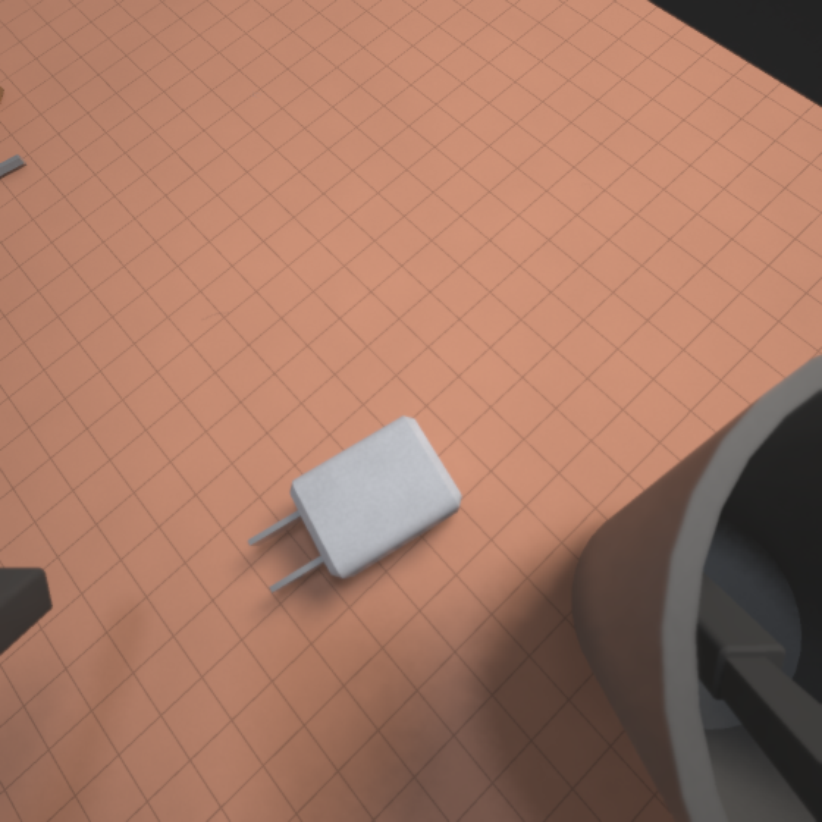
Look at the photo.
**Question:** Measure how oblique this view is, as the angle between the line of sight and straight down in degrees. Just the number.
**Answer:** 16

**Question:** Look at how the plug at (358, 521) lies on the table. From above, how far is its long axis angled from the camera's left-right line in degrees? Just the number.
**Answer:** 31

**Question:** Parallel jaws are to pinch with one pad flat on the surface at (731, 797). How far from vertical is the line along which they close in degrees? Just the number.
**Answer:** 82

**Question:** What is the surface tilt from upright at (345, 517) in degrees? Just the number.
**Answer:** 90

